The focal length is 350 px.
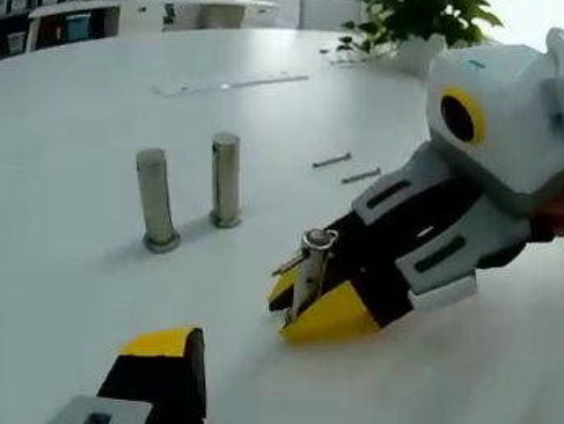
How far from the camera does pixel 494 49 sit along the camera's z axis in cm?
11.8

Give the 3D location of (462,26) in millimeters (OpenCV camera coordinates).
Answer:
(442, -488, 714)

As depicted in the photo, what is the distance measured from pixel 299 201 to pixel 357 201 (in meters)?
0.103

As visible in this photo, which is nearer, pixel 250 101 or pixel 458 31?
pixel 250 101

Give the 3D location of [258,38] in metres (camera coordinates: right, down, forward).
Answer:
(-0.101, -0.519, 0.967)

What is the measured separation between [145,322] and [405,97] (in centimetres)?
62.0

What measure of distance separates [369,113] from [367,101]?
61 mm

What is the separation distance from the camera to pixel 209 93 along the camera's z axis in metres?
0.492

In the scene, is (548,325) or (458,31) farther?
(458,31)

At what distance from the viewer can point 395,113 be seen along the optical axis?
52.4 cm

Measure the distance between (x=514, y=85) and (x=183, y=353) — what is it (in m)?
0.150

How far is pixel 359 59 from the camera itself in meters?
0.888

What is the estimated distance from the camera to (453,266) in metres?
0.140

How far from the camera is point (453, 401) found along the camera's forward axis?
0.485ft

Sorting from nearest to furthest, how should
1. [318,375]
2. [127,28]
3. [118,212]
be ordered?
[318,375] → [118,212] → [127,28]

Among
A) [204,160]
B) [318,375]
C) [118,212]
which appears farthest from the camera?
[204,160]

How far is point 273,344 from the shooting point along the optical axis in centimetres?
18.0

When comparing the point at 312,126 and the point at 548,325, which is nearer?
the point at 548,325

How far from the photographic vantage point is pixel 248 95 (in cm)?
50.4

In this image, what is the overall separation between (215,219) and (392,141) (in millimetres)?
274

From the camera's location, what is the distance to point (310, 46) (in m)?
0.955

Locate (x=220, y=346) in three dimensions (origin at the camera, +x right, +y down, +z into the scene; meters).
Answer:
(-0.037, 0.072, 0.176)

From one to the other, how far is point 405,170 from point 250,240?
11.9 centimetres
